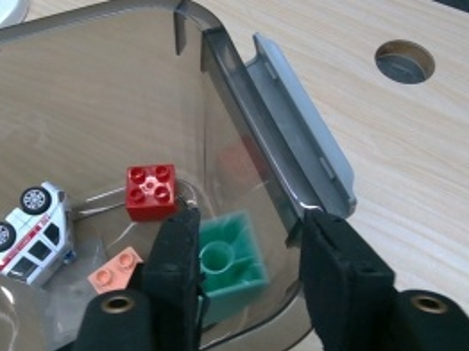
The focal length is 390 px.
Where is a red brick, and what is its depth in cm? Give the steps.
Location: (151, 190)
Edge pixels: (151, 165), (151, 221)
Size in pixels = 221 − 165 = 56 px
Physical size ≈ 3.7 cm
Distance from the camera = focal length × physical size / size in pixels = 390 × 3.7 / 56 = 25.8 cm
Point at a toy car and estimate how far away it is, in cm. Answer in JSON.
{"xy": [25, 235], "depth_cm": 22.2}
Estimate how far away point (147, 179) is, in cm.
25.8
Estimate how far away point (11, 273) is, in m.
0.22
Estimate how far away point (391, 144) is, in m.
0.29
